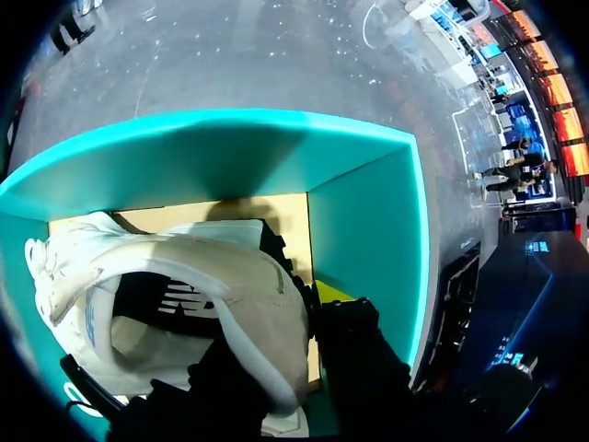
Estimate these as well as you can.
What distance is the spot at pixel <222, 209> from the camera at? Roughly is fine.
173 millimetres
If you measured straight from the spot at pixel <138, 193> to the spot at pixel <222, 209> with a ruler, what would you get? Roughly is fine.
84 millimetres
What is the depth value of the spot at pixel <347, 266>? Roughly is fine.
141 millimetres
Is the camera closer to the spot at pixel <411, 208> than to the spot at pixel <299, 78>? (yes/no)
Yes
